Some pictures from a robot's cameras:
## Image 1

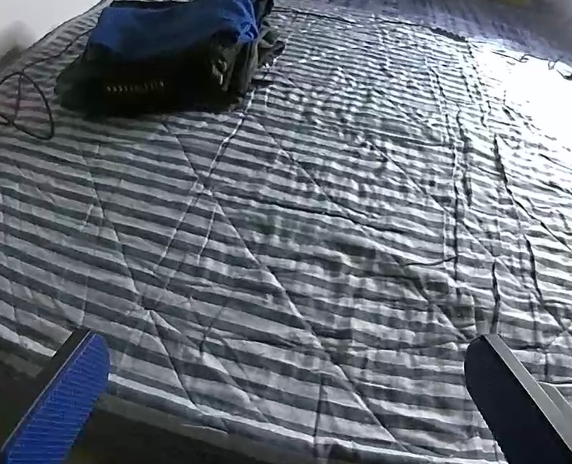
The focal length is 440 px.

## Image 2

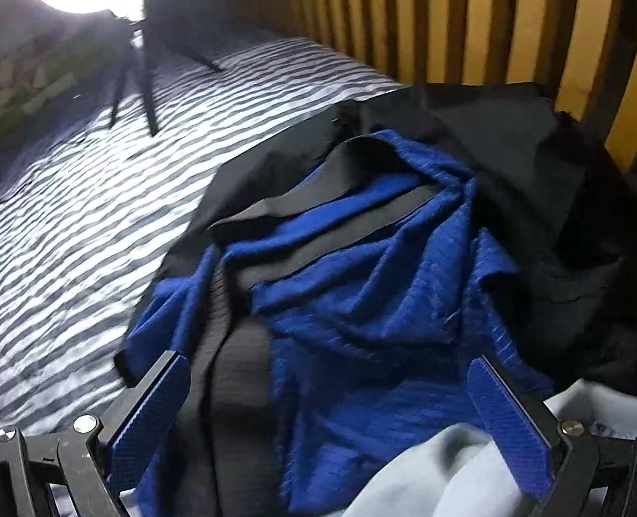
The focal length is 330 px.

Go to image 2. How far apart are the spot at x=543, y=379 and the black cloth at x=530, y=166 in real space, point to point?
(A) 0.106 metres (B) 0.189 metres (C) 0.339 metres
A

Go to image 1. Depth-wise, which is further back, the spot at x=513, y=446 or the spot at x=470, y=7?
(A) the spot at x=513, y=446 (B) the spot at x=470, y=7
B

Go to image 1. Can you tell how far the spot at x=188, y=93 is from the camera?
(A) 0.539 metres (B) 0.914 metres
A

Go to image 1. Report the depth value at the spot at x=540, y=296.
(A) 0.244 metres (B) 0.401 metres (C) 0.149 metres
B

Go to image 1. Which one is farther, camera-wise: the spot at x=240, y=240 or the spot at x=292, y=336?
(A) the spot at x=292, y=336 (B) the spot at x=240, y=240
B

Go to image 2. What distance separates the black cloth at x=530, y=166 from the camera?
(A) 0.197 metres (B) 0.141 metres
B

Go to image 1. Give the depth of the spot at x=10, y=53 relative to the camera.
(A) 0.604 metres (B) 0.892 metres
A

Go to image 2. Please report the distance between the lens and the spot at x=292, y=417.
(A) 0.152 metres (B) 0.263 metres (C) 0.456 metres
A

